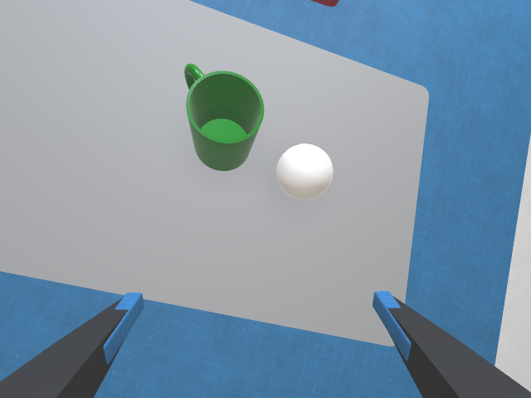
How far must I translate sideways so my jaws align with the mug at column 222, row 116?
5 centimetres to the left.
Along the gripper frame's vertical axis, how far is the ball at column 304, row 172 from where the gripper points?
2 centimetres up.
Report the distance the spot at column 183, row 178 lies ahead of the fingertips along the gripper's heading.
22 centimetres.
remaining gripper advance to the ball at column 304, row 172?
18 centimetres.
